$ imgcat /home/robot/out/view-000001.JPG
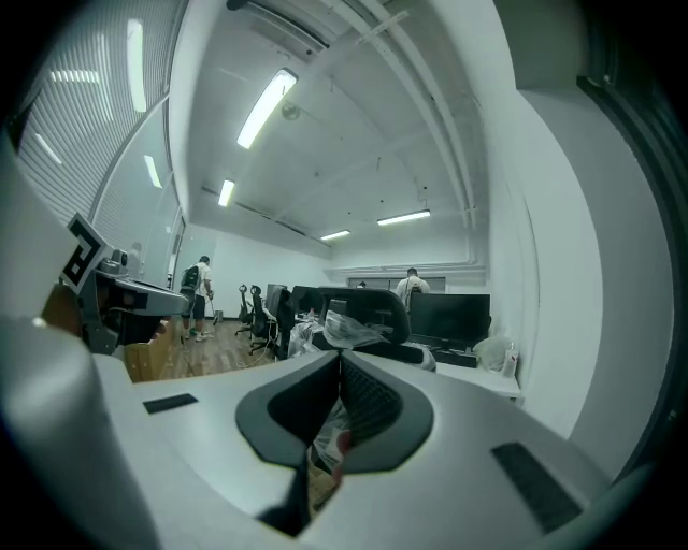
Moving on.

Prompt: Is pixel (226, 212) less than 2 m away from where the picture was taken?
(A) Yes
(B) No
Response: B

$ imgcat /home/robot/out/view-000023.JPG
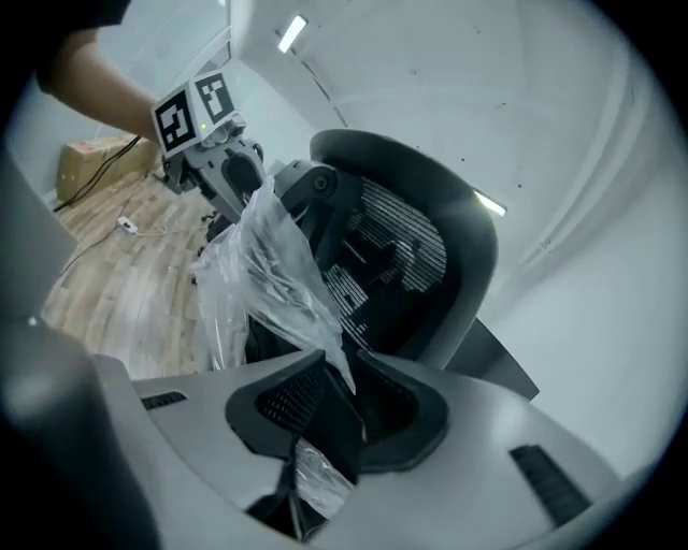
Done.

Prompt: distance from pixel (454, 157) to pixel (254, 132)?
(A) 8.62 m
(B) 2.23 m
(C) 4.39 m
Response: C

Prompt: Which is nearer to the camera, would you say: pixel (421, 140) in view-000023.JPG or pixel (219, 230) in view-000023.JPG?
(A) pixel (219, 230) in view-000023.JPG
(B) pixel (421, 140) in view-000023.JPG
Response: A

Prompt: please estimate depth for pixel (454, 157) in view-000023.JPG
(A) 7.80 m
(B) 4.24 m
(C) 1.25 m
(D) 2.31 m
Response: D

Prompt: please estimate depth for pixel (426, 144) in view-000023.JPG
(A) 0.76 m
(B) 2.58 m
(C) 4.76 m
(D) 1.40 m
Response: B

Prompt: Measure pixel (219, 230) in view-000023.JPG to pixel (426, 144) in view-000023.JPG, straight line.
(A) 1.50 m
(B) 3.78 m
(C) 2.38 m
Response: B

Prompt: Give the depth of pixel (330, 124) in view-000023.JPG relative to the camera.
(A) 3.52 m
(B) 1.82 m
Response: A

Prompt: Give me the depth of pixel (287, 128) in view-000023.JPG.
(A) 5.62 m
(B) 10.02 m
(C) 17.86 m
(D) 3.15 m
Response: D

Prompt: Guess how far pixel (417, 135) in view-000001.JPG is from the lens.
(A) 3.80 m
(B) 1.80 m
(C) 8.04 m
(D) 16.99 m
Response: B

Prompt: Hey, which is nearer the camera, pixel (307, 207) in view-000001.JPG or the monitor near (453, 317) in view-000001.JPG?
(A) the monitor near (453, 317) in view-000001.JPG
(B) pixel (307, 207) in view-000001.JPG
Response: A

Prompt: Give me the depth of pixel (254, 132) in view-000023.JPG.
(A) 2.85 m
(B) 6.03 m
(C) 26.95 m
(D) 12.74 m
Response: A

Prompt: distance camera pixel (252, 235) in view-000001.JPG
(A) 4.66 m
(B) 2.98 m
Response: A

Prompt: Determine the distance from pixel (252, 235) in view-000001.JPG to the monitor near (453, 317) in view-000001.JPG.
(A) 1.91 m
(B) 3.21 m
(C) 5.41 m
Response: C

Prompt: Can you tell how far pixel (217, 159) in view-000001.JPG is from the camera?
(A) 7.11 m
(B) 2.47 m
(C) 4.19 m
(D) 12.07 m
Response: B

